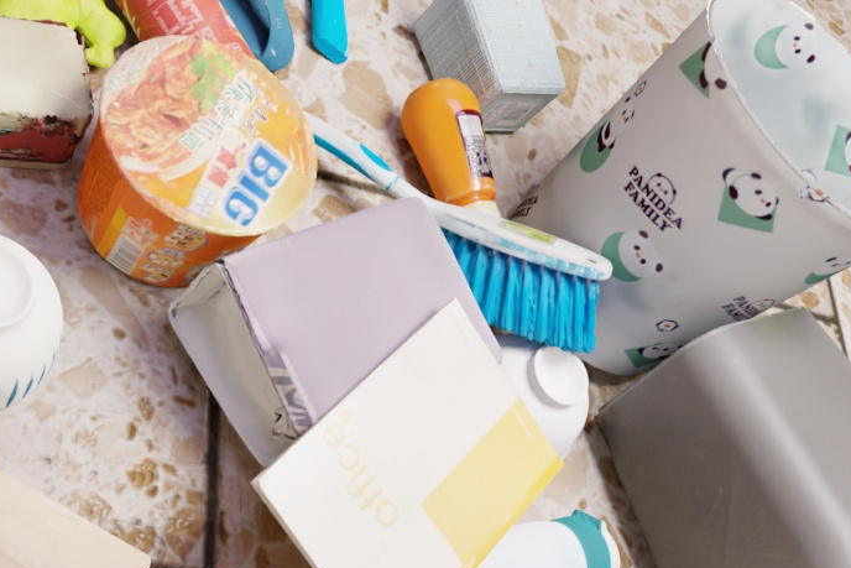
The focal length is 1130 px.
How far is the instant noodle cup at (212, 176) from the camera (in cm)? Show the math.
Edges: (180, 35), (180, 287)
Physical size ≈ 17.2 cm
Size in pixels = 287 - 35 = 252 px
Depth = focal length × physical size / size in pixels = 1130 × 17.2 / 252 = 77.1 cm
